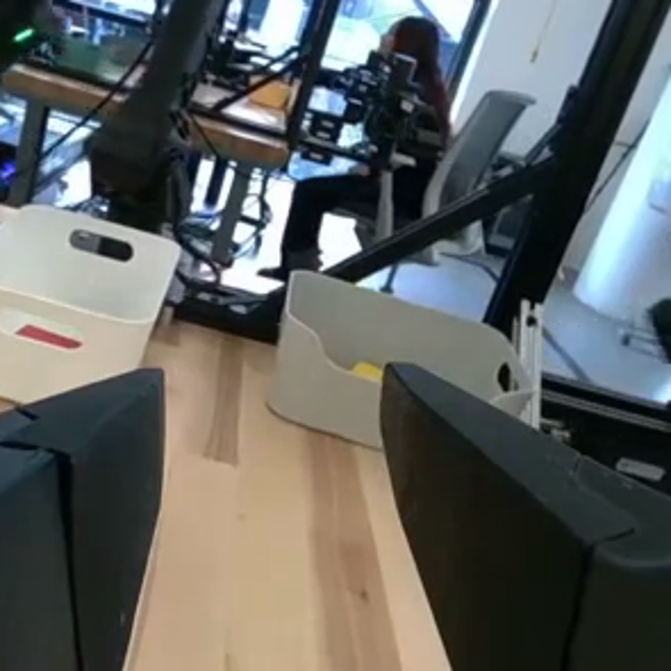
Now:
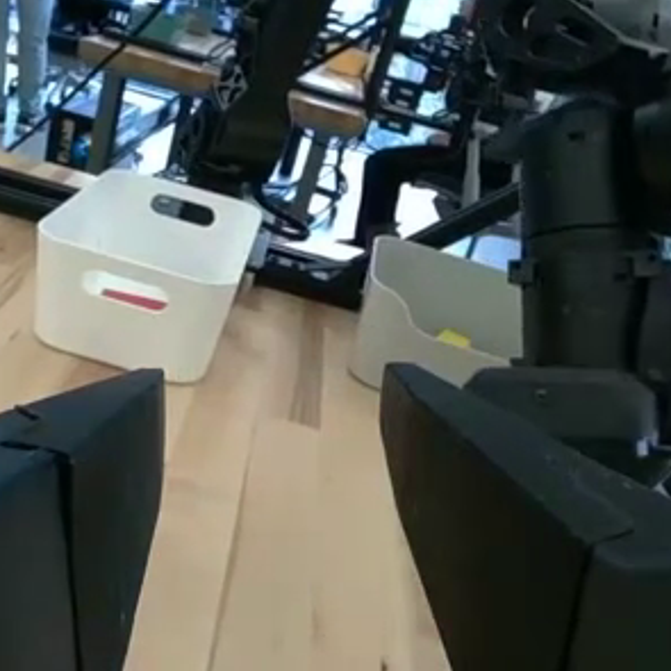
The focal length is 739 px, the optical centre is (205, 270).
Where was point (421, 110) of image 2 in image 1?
[341, 142]
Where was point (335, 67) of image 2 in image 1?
[258, 99]
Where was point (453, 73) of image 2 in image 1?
[371, 107]
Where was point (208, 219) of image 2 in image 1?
[126, 254]
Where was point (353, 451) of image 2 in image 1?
[270, 486]
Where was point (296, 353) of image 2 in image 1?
[214, 389]
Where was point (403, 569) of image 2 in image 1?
[317, 604]
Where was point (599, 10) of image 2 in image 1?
moved
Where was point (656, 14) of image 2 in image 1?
moved
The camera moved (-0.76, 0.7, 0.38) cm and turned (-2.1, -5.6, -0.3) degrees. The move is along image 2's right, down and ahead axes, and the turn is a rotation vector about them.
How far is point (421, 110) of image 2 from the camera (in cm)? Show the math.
In image 1: (341, 142)
Lens distortion: small
Corrected for the turn = (341, 142) rotated by (2.1, 5.6, 0.3) degrees = (419, 111)
Shift in x = 419 − 421 = -2 px, too small to triangulate
Depth by eye ≈ 236.3 cm
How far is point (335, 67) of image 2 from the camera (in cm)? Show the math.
In image 1: (258, 99)
Lens distortion: small
Corrected for the turn = (258, 99) rotated by (2.1, 5.6, 0.3) degrees = (333, 68)
Shift in x = 333 − 335 = -2 px, too small to triangulate
Depth by eye ≈ 242.2 cm
